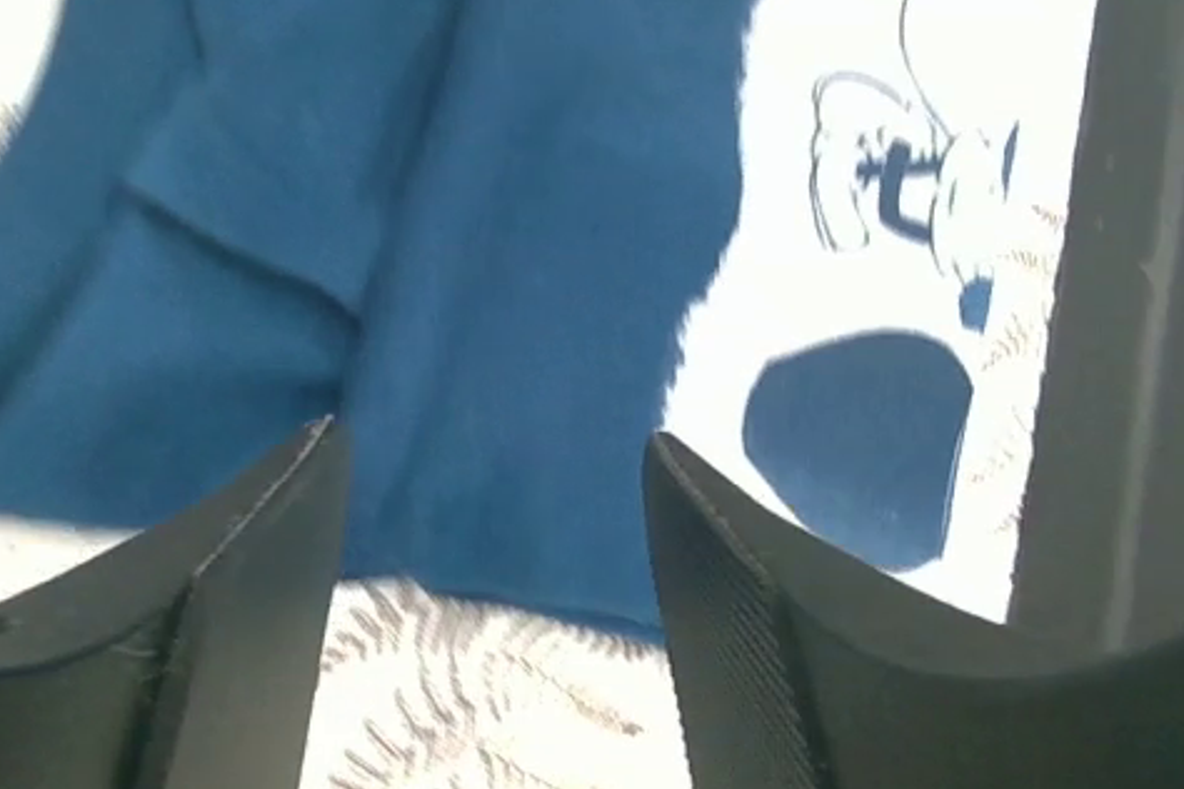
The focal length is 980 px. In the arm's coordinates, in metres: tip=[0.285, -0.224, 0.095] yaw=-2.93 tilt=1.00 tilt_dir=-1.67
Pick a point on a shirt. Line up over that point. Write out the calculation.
Shirt: pixel (465, 151)
Spot straight below the gripper: (380, 434)
Offset right in the picture ≈ 0.018 m
Offset up in the picture ≈ 0.059 m
Picture right, in the arm's axes = (cos(yaw), sin(yaw)) = (cos(-2.93), sin(-2.93)) = (-0.978, -0.210)
Picture up, in the arm's axes = (-sin(yaw), cos(yaw)) = (0.210, -0.978)
Move = offset right × picture right + offset up × picture up = 0.018 × (-0.978, -0.210) + 0.059 × (0.210, -0.978) = (-0.005, -0.061) m
Target = tip + move = (0.285, -0.224) + (-0.005, -0.061) = (0.280, -0.285) m
Length of the move = √((-0.005)² + (-0.061)²) = 0.061 m
Lined up before the move (within 0.02 m)? 0.061 ≥ 0.02, so no
